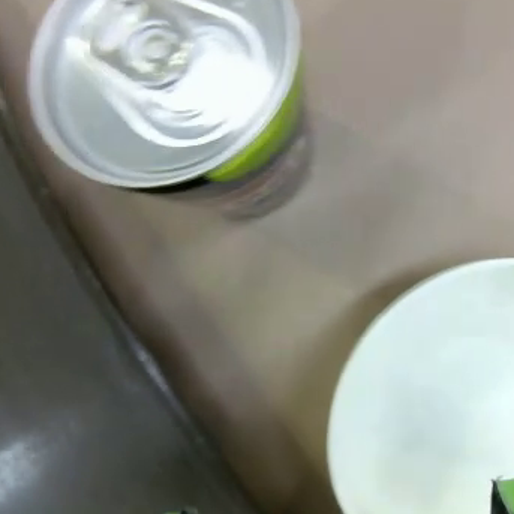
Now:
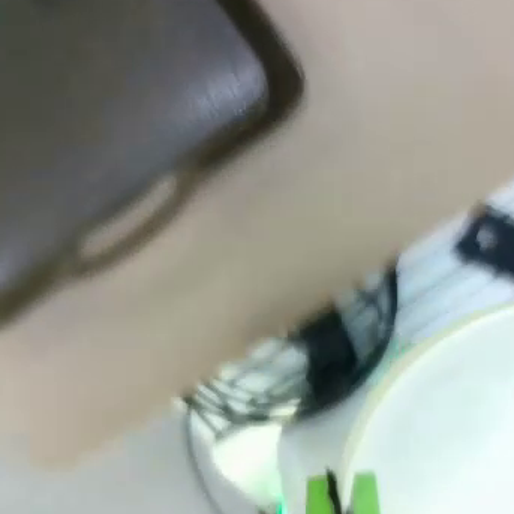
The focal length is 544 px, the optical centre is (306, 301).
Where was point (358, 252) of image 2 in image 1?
out of view
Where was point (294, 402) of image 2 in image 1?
out of view
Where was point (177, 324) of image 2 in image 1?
out of view
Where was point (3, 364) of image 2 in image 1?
out of view
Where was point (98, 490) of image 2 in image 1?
out of view
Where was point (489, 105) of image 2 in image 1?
out of view
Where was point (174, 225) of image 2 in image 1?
out of view
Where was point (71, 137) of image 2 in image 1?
out of view
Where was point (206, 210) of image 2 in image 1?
out of view
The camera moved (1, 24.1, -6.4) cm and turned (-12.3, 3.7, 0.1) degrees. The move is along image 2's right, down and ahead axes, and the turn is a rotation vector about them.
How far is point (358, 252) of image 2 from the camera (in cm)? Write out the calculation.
Match in image 1: out of view, so can't triangulate
Depth by eye ≈ 35.2 cm
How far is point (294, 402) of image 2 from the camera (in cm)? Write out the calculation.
Match in image 1: out of view, so can't triangulate
Depth by eye ≈ 49.1 cm
